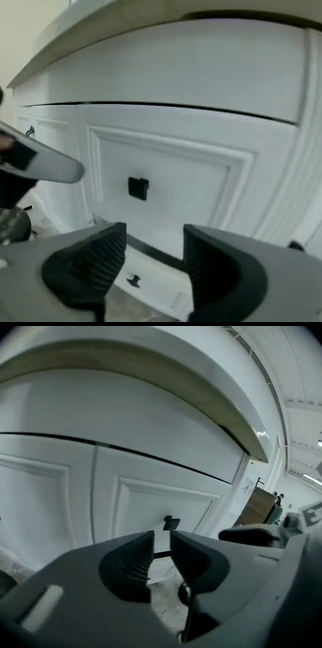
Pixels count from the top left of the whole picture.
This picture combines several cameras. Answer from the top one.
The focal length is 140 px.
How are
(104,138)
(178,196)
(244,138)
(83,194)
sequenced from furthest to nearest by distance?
(83,194) → (104,138) → (178,196) → (244,138)

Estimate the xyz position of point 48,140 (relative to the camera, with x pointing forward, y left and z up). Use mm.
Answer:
(279, 268, 46)

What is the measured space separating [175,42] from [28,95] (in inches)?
17.01

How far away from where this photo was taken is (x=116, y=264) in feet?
0.317

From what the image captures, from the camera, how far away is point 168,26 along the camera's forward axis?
4.26 inches

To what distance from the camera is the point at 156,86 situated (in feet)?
0.443

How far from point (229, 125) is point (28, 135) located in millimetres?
514

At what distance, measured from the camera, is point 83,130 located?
0.205m

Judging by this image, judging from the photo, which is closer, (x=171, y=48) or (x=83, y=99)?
(x=171, y=48)

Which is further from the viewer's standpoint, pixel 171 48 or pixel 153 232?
pixel 153 232

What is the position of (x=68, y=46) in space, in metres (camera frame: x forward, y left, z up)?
(0.150, 0.136, 0.171)

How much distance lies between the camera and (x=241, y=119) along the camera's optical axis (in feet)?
0.368

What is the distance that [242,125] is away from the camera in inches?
4.45

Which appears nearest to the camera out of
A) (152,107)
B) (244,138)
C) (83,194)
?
(244,138)

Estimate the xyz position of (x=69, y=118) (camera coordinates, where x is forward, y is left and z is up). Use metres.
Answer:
(0.214, 0.160, 0.074)

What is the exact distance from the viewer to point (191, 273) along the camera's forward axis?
0.322ft

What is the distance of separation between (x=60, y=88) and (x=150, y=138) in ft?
0.686

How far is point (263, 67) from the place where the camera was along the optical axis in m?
0.090

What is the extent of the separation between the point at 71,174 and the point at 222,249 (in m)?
0.133

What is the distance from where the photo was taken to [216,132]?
12.5 centimetres

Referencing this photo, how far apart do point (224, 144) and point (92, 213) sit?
282 millimetres

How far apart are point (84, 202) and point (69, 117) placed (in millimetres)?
176
